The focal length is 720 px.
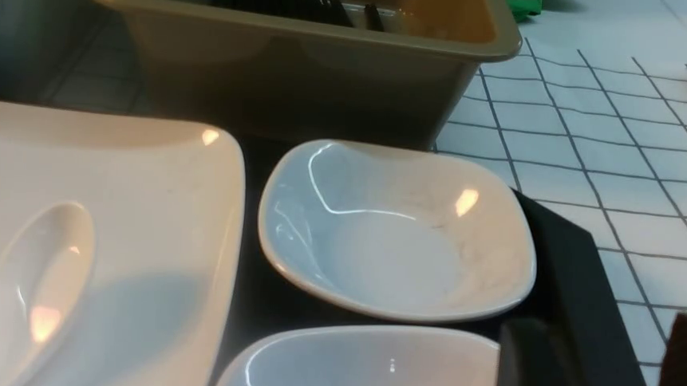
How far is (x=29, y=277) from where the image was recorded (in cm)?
30.7

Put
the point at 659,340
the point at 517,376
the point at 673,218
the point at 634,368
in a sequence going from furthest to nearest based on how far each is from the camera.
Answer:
the point at 673,218 → the point at 659,340 → the point at 634,368 → the point at 517,376

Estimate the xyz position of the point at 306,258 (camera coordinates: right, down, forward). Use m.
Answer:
(-0.017, 0.030, 0.332)

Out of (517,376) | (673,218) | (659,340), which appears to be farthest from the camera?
(673,218)

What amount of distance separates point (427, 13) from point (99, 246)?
0.344 m

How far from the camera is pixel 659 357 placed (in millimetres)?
338

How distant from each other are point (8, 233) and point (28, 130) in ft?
0.255

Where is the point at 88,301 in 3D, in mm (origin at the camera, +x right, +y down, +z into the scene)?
(-107, 45, 306)

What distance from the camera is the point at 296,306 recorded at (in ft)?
1.084

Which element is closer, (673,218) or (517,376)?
(517,376)

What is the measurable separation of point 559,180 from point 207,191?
0.222 meters

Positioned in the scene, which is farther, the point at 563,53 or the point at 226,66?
the point at 563,53

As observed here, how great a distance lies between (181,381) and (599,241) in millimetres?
248

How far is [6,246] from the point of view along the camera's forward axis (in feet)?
1.063

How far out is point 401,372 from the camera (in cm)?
27.9

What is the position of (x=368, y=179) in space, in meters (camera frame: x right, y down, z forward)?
(0.013, -0.007, 0.383)

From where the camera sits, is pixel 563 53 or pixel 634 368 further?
pixel 563 53

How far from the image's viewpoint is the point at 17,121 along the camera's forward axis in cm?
38.9

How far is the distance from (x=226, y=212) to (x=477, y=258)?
0.408 ft

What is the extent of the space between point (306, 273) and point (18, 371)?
4.60 inches

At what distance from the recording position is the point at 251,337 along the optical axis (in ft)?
1.017

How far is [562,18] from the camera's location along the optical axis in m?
0.696

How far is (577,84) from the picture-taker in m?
0.574
